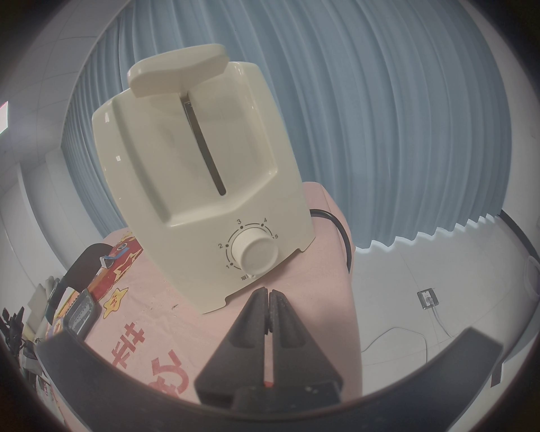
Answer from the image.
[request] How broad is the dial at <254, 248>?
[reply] 1.0 in
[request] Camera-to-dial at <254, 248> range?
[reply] 3.4 in
